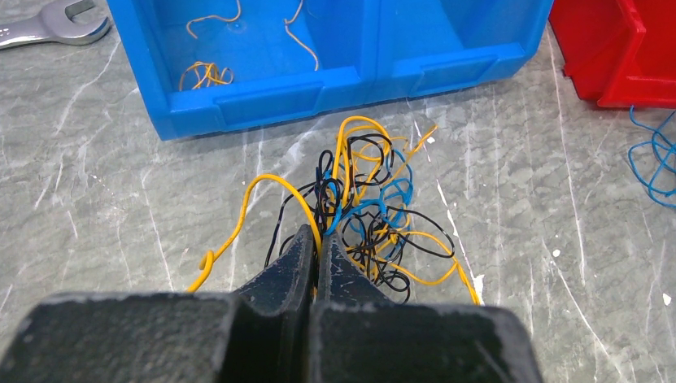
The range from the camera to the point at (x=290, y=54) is 31 cm.
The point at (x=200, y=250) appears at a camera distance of 24 cm.
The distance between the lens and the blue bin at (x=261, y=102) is 24 cm.
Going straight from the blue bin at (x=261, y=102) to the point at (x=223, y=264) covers 11 cm.
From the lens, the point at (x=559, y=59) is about 39 cm away.
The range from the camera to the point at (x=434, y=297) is 26 cm.
